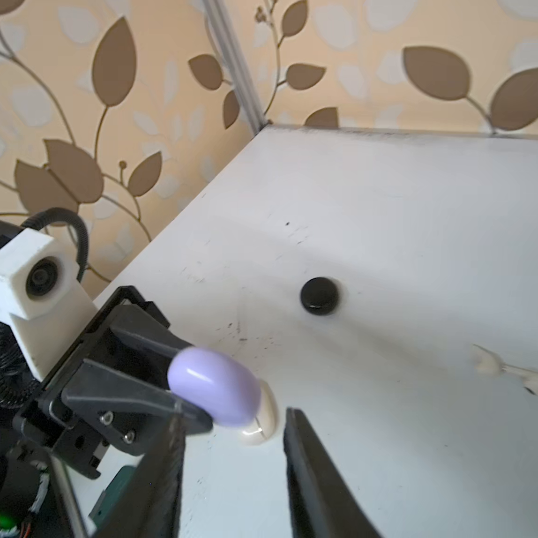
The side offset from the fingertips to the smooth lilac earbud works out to 11mm left.
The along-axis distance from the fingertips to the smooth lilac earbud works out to 47mm.
